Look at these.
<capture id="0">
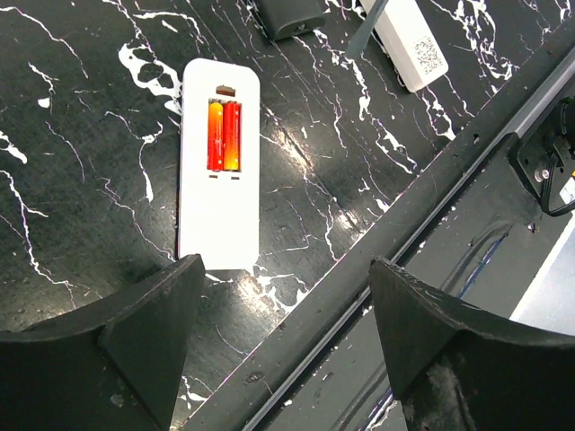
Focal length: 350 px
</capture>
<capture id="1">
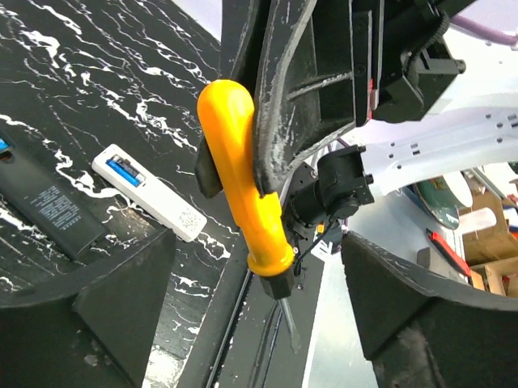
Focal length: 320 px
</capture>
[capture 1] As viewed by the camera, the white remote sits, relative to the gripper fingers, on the left.
